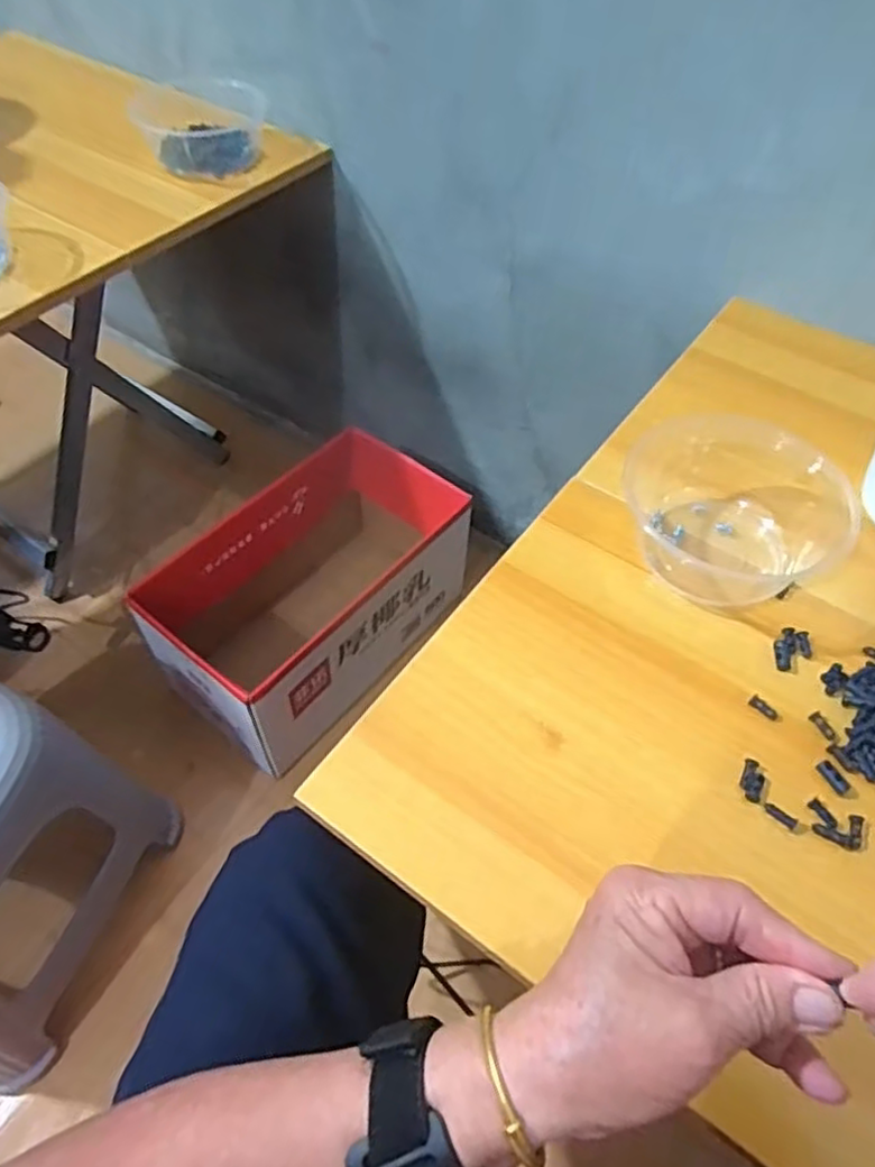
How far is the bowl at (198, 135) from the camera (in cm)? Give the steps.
Edge pixels: (131, 114), (265, 114)
Physical span ≈ 14.4 cm
Span in the image = 265 - 131 = 134 px
Focal length ≈ 730 px
Distance from the camera = focal length × physical span / span in the image = 730 × 14.4 / 134 = 78.4 cm
